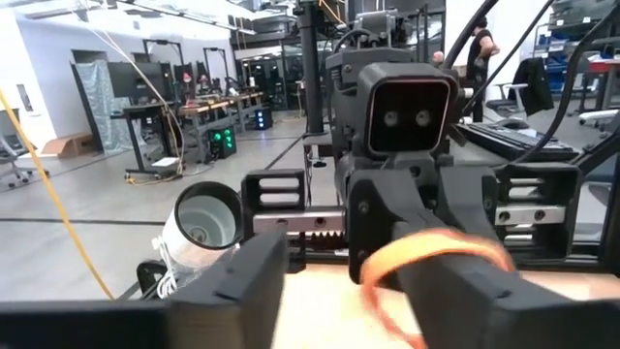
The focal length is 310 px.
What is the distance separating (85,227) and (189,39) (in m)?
3.767

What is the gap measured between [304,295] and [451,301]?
463mm

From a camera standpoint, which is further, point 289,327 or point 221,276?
point 289,327

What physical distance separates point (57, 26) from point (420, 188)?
22.391ft

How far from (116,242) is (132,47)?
12.921ft

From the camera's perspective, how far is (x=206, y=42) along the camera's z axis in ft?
18.208

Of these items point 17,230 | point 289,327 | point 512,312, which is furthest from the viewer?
point 17,230

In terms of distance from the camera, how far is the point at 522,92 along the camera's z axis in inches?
155.90

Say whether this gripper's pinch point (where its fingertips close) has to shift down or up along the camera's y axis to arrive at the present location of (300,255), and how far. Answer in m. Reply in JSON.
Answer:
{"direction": "down", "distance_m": 0.025}

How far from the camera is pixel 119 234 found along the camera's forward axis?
275.2cm

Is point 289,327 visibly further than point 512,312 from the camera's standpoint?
Yes

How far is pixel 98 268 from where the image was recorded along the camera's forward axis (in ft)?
7.399

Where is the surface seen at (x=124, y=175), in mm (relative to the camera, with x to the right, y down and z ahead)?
(-2668, -23, 4420)

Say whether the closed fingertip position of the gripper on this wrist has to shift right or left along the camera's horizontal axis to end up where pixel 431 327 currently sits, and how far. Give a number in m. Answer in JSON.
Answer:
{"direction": "right", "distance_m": 0.021}

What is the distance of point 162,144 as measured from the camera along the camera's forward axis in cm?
463.6

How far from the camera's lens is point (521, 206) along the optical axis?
0.564 feet

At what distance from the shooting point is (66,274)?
2.209 m

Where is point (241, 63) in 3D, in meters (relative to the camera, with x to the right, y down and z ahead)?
(-1.309, -2.107, 5.781)

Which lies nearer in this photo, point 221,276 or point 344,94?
point 221,276

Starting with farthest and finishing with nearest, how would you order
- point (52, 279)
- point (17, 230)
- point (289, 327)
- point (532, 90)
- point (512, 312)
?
1. point (532, 90)
2. point (17, 230)
3. point (52, 279)
4. point (289, 327)
5. point (512, 312)

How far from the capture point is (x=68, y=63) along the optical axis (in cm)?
521.9

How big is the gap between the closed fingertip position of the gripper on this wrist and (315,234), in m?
0.071

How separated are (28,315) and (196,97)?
5655 mm

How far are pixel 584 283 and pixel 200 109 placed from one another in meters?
4.891

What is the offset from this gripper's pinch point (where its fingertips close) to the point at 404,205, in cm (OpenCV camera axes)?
(3.1, -0.7, 3.1)

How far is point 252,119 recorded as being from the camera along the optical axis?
619.5cm

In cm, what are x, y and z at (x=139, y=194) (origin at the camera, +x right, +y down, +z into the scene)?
(-204.9, 19.8, 368.3)
